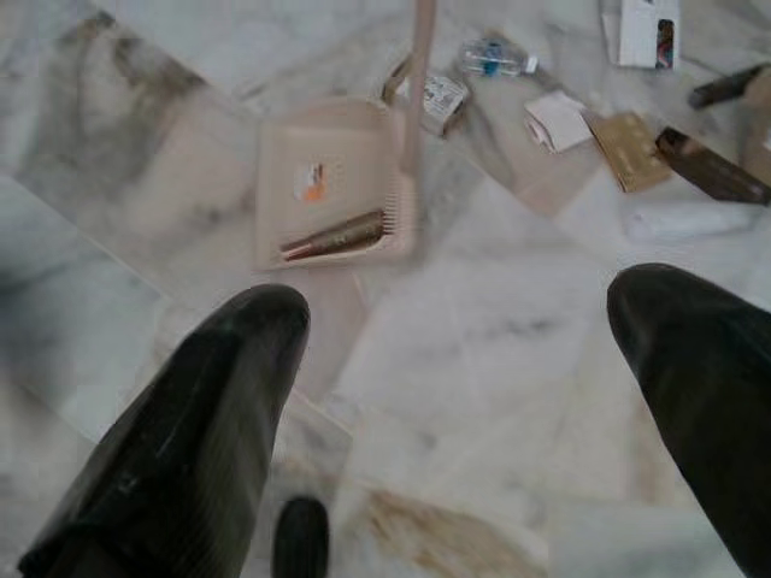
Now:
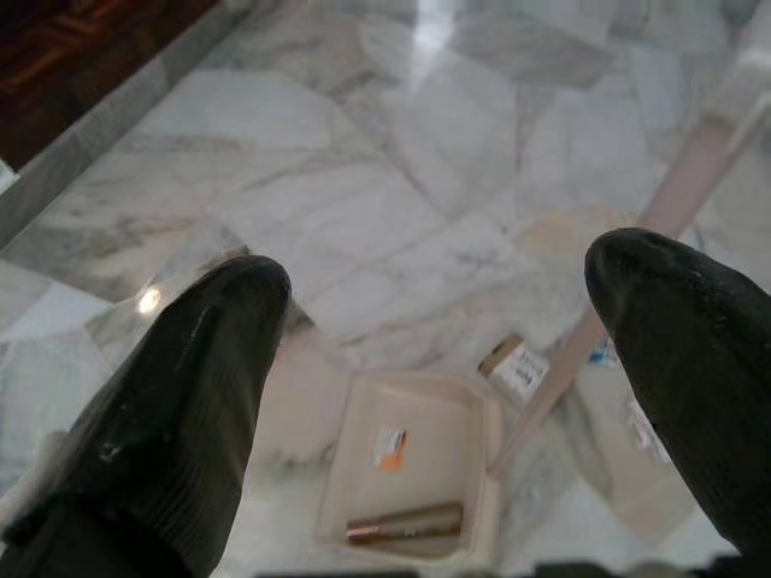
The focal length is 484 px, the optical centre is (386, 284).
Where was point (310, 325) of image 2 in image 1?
[202, 84]
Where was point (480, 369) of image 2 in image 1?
[384, 94]
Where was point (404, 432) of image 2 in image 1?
[319, 166]
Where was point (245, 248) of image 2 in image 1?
[103, 14]
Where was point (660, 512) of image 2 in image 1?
[556, 191]
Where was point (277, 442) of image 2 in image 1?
[197, 197]
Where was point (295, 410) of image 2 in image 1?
[207, 166]
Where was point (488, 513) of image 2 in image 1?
[406, 209]
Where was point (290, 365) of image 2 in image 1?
[191, 126]
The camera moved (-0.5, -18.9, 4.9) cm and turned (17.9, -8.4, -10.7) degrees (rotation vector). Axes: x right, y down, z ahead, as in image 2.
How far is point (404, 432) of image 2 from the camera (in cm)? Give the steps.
Match in image 1: (319, 166)
Lens distortion: small
Without the rotation = (319, 166) rotated by (-17.9, 8.4, 10.7) degrees = (400, 316)
Parallax in y = 316 - 432 = -116 px
Pixels from centre = 316 - 284 = 32 px
Depth = (focal length * move down - pixels from centre * move ahead) / parallax = (484 * (-18.9) - 32 * 4.9) / (-116) = (-9147.6 - 156.8) / (-116) = -9304.4 / (-116) = 80.2 cm
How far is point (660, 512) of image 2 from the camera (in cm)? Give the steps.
Match in image 1: (556, 191)
Lens distortion: small
Without the rotation = (556, 191) rotated by (-17.9, 8.4, 10.7) degrees = (642, 384)
Parallax in y = 384 - 512 = -128 px
Pixels from centre = 384 - 284 = 100 px
Depth = (focal length * move down - pixels from centre * move ahead) / parallax = (484 * (-18.9) - 100 * 4.9) / (-128) = (-9147.6 - 490) / (-128) = -9637.6 / (-128) = 75.3 cm
